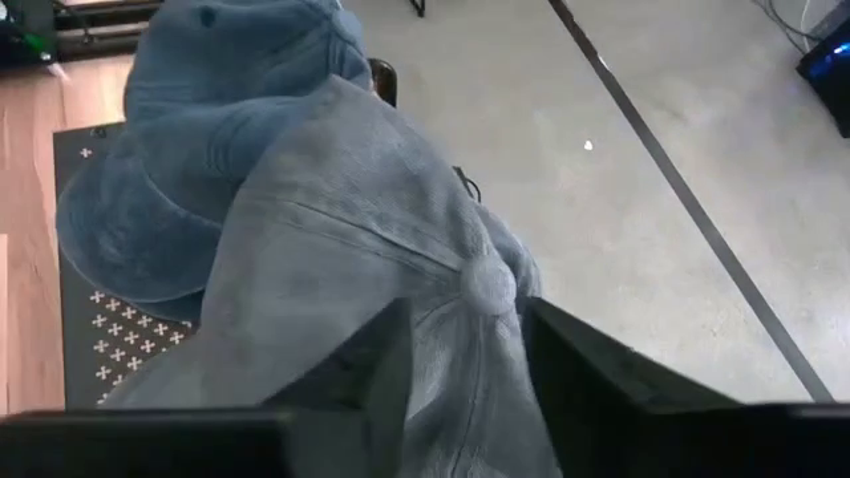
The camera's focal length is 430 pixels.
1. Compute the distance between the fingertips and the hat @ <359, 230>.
roughly 38 mm
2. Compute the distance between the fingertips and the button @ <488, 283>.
roughly 13 mm
